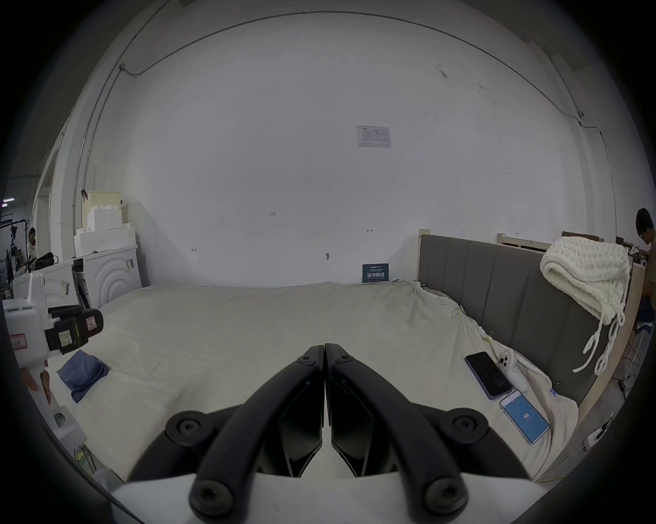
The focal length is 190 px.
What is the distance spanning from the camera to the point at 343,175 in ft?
3.722

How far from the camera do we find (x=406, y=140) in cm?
108.2

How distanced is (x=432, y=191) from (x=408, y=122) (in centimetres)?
52.7

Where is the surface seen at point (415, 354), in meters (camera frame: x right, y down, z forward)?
(0.247, 0.263, 0.477)

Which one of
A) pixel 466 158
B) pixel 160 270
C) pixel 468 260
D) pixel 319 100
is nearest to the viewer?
pixel 468 260

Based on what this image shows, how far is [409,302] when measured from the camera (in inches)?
31.98

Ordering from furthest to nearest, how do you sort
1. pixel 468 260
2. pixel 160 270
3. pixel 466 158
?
pixel 160 270 → pixel 466 158 → pixel 468 260

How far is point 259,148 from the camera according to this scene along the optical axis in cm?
108.6

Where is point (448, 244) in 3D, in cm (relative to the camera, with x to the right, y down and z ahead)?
(56.0, -8.4, 79.2)

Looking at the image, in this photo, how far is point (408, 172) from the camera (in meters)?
1.127

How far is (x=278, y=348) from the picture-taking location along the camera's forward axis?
0.550 m

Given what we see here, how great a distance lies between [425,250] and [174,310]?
4.576ft

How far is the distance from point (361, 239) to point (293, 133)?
32.73 inches

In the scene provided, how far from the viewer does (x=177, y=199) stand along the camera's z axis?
1.132 metres

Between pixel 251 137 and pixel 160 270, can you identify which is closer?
pixel 251 137

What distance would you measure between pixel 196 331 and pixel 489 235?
194.1 cm

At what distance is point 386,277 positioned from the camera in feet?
4.115

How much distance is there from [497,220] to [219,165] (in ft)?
7.113

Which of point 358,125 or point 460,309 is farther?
point 358,125

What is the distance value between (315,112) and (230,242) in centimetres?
105.0

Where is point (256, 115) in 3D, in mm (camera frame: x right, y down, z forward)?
(-502, -1017, 1034)

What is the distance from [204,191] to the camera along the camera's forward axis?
3.708 feet
